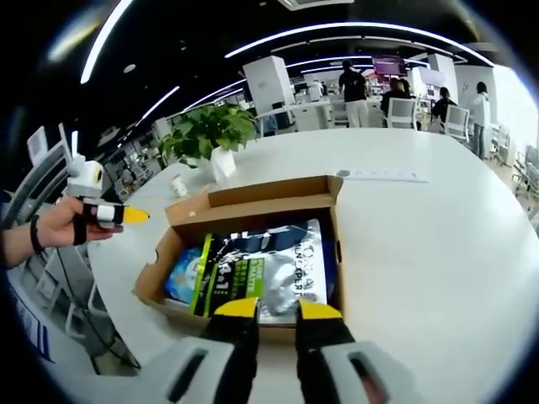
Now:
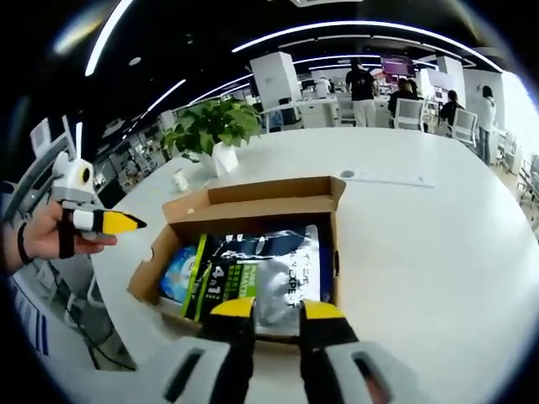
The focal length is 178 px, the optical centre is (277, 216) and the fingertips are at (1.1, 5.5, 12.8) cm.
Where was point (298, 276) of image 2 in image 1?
[303, 267]
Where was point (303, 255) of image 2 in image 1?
[307, 247]
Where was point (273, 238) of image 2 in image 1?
[277, 233]
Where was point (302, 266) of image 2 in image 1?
[307, 257]
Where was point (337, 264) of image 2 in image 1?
[339, 253]
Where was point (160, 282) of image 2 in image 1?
[165, 284]
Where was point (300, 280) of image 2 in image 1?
[305, 270]
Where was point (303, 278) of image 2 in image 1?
[308, 268]
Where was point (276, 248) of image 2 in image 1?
[281, 242]
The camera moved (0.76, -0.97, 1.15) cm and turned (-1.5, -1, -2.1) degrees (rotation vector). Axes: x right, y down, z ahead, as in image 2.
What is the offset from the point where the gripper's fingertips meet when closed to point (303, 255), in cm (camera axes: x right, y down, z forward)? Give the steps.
Match in image 1: (307, 247)
Lens distortion: small
With the camera's turn undone = (307, 247) rotated by (1.5, 1, 2.1) degrees = (309, 243)
Disparity in y = 243 − 255 = -12 px
Pixels from centre = 243 − 216 = 27 px
Depth = (focal length × move down − pixels from centre × move ahead) ÷ disparity = (178 × (-0.97) − 27 × 1.15) ÷ (-12) = (-172.66 − 31.05) ÷ (-12) = -203.71 ÷ (-12) = 17.0 cm
Right of the camera = (x − centre x) × depth ÷ focal length = (303 − 277) × 17.0 ÷ 178 = 2.5 cm
Down from the camera = (y − centre y) × depth ÷ focal length = (255 − 216) × 17.0 ÷ 178 = 3.7 cm
Offset = (right, down, depth) − fingertips = (2.5, 3.7, 17.0) − (1.1, 5.5, 12.8) = (1.4, -1.8, 4.2) cm
Would the fingertips close on that exact spot? no
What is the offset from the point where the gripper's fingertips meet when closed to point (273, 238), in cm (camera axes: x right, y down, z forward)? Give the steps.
Match in image 1: (277, 233)
Lens distortion: too large to triangulate
Depth by eye ≈ 20.4 cm
Right of the camera = (x − centre x) × depth ÷ focal length = (273 − 277) × 20.4 ÷ 178 = -0.5 cm
Down from the camera = (y − centre y) × depth ÷ focal length = (238 − 216) × 20.4 ÷ 178 = 2.5 cm
Offset = (right, down, depth) − fingertips = (-0.5, 2.5, 20.4) − (1.1, 5.5, 12.8) = (-1.6, -3.0, 7.6) cm
Would the fingertips close on that exact spot? no
